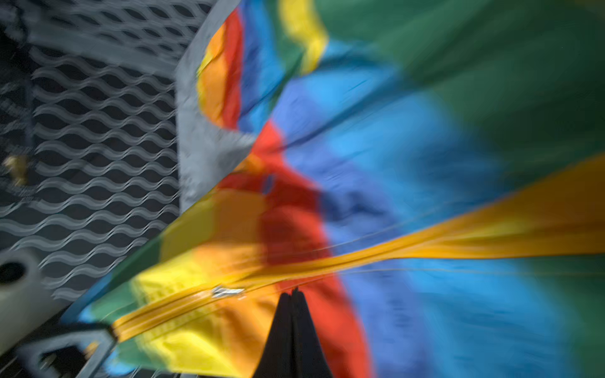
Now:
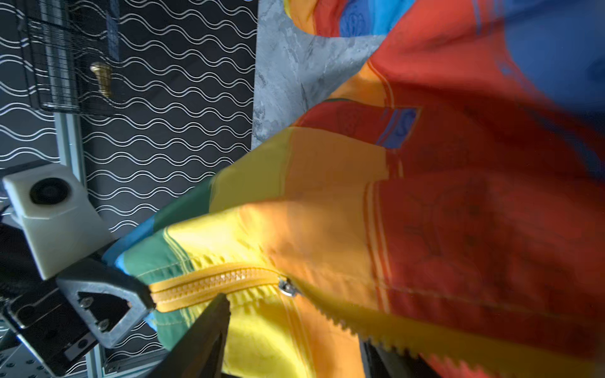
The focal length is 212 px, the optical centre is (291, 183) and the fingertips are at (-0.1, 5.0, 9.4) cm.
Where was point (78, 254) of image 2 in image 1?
[32, 324]
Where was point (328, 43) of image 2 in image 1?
[231, 132]
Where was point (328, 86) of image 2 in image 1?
[235, 157]
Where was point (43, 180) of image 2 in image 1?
[2, 266]
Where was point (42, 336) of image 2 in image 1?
out of view
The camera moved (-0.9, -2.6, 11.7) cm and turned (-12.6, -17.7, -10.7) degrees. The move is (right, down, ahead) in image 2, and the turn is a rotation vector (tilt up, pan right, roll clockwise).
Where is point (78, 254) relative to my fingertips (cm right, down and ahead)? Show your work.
In image 1: (32, 324)
Lens distortion: small
Without the rotation = (32, 324) rotated by (12.6, 17.7, 10.7) degrees = (155, 211)
Parallax in x = 155 - 78 = 77 px
Pixels from centre = 155 - 291 = -136 px
Depth = (focal length * move right - pixels from centre * move ahead) / parallax = (212 * (-0.9) - (-136) * 11.7) / 77 = (-190.8 - (-1591.2)) / 77 = 1400.4 / 77 = 18.2 cm
Right of the camera ≈ -18.3 cm
Down from the camera ≈ 5.7 cm
From the fingertips = (right, down, depth) - fingertips = (-18.3, 5.7, 18.2) - (-0.1, 5.0, 9.4) = (-18.2, 0.7, 8.8) cm
Between the fingers? no
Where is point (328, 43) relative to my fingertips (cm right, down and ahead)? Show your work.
In image 1: (231, 132)
Lens distortion: small, but non-square pixels can throw off triangulation
Estimated depth ≈ 23.5 cm
Right of the camera ≈ 4.1 cm
Down from the camera ≈ -14.6 cm
From the fingertips = (right, down, depth) - fingertips = (4.1, -14.6, 23.5) - (-0.1, 5.0, 9.4) = (4.2, -19.6, 14.1) cm
Between the fingers? no
